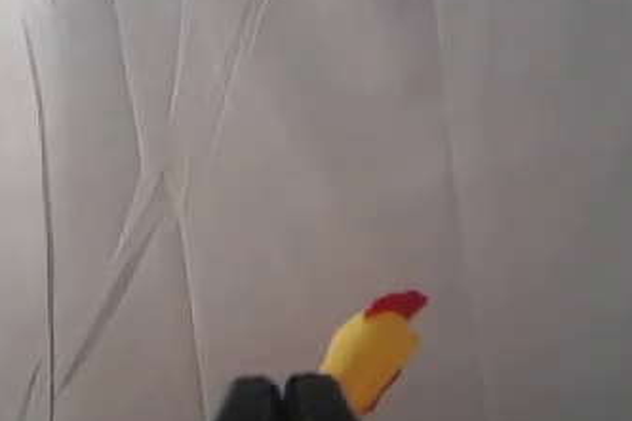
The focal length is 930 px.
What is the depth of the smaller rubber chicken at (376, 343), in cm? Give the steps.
Actual size ≈ 3.8 cm
Opposite edges: (348, 322), (404, 364)
Size in the image = √((404 − 348)² + (364 − 322)²) = 70 px
Distance from the camera = focal length × actual size / size in the image = 930 × 3.8 / 70 = 50.5 cm
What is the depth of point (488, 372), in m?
0.785
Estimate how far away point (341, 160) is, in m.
0.809
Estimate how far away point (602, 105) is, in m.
0.755
